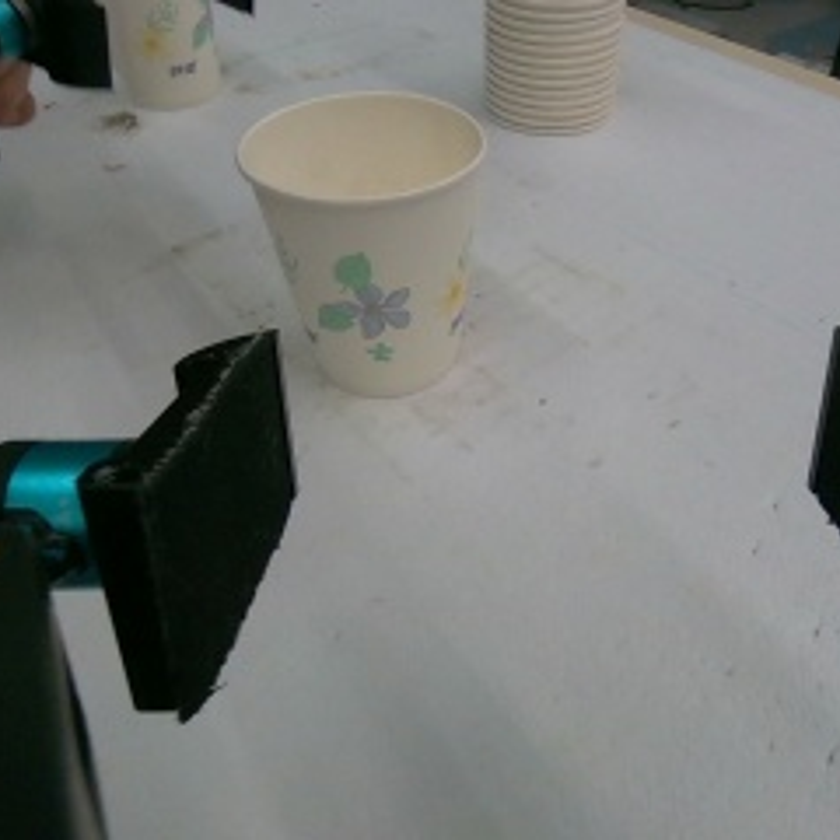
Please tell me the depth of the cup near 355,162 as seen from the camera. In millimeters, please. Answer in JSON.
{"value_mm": 254}
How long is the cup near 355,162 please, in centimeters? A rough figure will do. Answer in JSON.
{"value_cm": 9}
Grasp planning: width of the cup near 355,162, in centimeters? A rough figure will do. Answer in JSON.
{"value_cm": 6}
